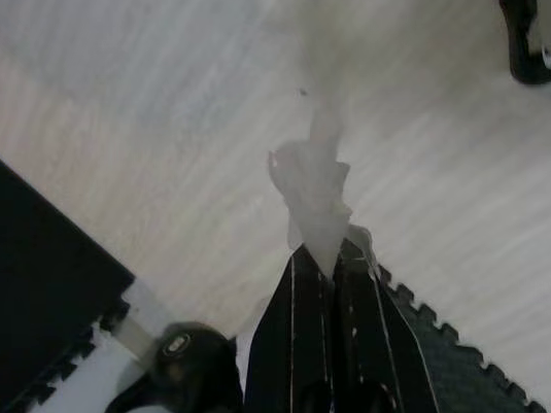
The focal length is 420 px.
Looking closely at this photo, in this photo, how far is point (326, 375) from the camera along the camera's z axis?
0.218ft

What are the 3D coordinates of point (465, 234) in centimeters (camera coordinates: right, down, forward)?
(29.4, 4.3, 64.0)

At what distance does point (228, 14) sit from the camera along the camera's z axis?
58.1 cm

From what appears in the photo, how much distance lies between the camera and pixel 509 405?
0.751 meters

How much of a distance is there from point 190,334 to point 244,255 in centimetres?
28.3

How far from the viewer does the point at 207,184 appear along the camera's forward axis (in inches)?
28.87

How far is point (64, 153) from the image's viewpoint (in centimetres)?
79.2

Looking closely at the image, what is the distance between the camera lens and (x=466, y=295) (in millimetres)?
691

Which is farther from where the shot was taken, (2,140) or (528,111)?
(2,140)

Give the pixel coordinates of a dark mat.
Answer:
[448, 384]

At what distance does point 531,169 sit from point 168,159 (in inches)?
22.39

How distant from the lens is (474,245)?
0.644 m

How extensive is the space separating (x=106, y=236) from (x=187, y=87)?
1.238 ft

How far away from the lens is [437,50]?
532 millimetres

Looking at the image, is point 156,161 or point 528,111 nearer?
point 528,111

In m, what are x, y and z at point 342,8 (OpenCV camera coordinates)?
(0.088, -0.262, 0.545)

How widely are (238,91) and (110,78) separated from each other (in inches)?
8.65
